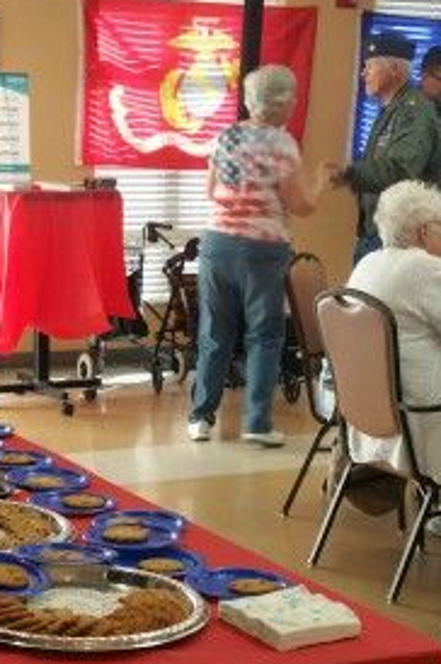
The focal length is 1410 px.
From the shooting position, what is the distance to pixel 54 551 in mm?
2011

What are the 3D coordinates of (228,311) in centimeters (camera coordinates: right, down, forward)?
(3, -8, 607)

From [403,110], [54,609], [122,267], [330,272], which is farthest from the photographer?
[330,272]

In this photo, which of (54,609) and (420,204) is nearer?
(54,609)

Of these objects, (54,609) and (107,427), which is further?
(107,427)

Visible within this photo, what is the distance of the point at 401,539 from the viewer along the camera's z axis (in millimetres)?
4727

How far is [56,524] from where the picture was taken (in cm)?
218

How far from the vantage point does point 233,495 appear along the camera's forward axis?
17.0 ft

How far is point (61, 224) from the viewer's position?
658 centimetres

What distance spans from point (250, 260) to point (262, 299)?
17cm

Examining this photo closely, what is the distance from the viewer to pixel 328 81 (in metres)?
8.66

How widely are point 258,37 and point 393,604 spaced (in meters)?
4.42

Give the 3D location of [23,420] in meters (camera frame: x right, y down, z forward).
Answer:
(-0.91, 0.40, 6.45)

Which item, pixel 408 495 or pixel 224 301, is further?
pixel 224 301

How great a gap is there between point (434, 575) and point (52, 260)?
2.83 metres

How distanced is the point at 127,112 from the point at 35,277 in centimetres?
187

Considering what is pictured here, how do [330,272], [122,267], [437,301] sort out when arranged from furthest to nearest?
[330,272] → [122,267] → [437,301]

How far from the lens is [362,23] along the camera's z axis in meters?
8.72

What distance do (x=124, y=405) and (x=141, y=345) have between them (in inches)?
49.4

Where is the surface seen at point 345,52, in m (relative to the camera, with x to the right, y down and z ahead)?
(0.73, -1.63, 8.68)

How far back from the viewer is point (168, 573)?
6.46 ft

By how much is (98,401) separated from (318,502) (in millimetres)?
2090

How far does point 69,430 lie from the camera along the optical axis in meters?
6.25
